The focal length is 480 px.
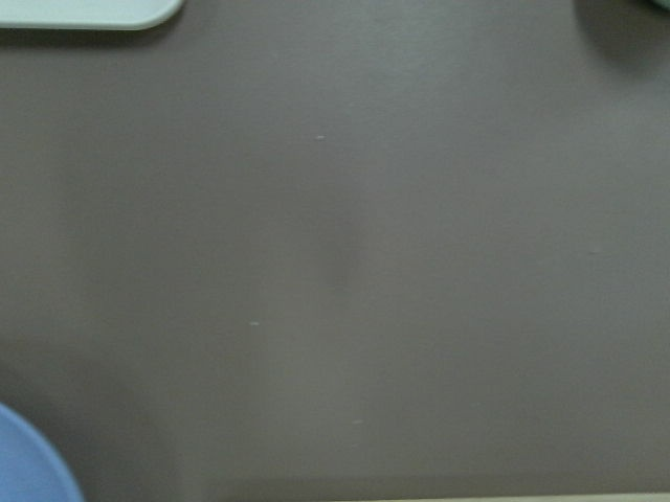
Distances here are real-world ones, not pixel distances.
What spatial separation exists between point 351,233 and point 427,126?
3.16 inches

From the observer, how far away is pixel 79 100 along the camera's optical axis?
0.286 metres

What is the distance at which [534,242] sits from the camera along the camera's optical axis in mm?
288

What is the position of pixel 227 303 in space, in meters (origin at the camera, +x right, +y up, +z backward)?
(-0.063, -0.032, -0.282)

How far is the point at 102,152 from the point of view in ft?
0.933

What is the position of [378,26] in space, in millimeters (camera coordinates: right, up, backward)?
(26, 137, -297)

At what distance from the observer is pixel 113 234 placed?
281 mm

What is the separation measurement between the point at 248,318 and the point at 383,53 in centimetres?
17.9

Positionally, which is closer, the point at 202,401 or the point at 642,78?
the point at 202,401

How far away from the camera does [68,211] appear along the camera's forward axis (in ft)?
0.923

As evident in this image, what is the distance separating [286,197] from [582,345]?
0.196 meters

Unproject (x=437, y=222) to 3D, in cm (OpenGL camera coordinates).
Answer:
(6.1, 1.6, -28.8)

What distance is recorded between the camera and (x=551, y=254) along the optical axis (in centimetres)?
28.7

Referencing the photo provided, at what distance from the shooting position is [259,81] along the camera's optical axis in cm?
29.3

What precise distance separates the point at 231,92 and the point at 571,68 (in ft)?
0.683

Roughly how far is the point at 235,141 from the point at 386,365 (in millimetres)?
160

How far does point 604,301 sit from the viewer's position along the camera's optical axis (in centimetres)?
28.6

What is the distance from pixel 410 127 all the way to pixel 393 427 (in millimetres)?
177

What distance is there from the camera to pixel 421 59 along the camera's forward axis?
29.5cm
